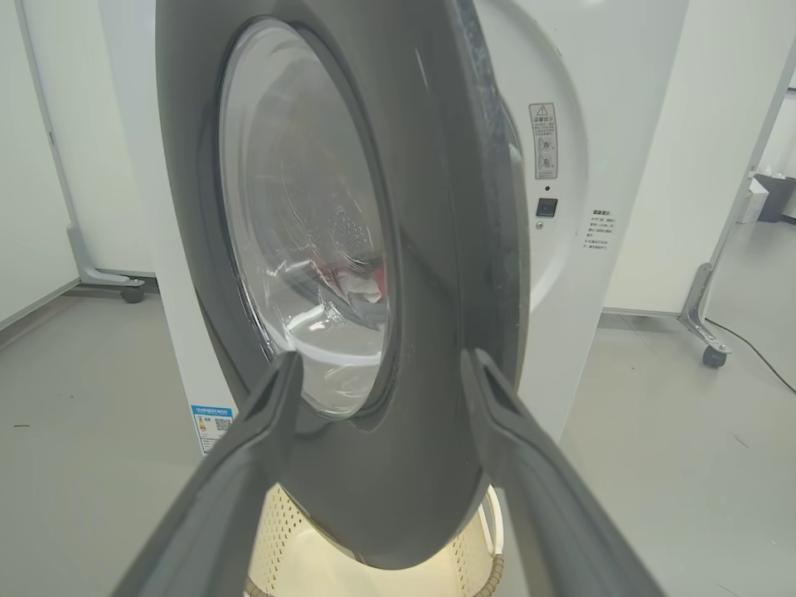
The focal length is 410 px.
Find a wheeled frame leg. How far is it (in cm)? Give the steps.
Location: (715, 355)
Endpoints: (693, 282), (711, 367)
Apparent size = √((711 − 693)² + (367 − 282)²) = 87 px
True size ≈ 22.0 cm
Distance = focal length × true size ÷ apparent size = 410 × 22.0 ÷ 87 = 103.7 cm
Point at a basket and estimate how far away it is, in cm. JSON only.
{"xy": [298, 566], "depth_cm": 49.8}
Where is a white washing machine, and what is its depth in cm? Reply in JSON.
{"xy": [409, 138], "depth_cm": 12.0}
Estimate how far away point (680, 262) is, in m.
1.013
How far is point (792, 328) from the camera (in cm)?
115.1
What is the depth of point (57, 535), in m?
0.527
